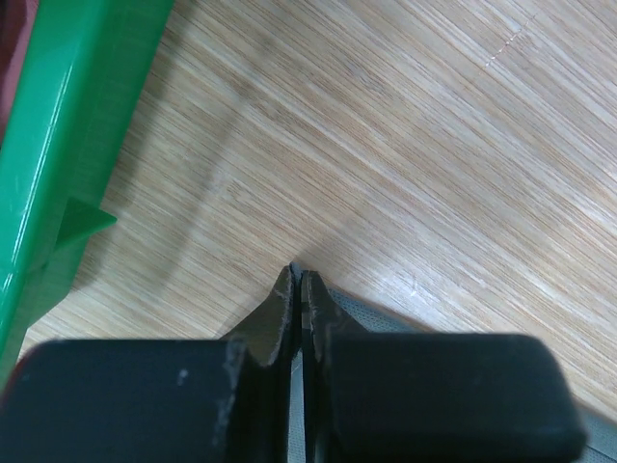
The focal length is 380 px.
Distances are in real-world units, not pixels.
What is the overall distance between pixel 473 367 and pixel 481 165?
4.89 inches

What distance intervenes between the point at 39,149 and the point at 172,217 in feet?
0.228

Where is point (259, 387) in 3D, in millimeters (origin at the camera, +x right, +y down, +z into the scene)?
(-6, 19, 46)

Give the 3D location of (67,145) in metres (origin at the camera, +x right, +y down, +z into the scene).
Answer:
(-0.053, -0.019, 0.081)

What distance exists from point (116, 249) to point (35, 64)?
89 millimetres

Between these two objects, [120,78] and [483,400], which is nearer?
[483,400]

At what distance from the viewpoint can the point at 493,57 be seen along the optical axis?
0.429 feet

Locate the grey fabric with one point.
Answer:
(386, 313)

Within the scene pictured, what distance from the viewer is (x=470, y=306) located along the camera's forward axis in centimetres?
15.5

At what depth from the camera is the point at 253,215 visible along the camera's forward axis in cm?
14.7

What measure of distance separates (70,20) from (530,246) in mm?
160

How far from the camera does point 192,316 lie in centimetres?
15.9

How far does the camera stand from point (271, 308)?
10.4 cm

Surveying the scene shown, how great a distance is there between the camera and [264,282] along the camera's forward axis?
15.4 cm

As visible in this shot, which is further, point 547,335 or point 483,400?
point 547,335

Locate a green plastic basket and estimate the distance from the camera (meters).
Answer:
[67, 145], 0.082 meters

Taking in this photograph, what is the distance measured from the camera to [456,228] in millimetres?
147

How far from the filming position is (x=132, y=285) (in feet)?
0.511

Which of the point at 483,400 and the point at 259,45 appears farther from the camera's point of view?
the point at 259,45
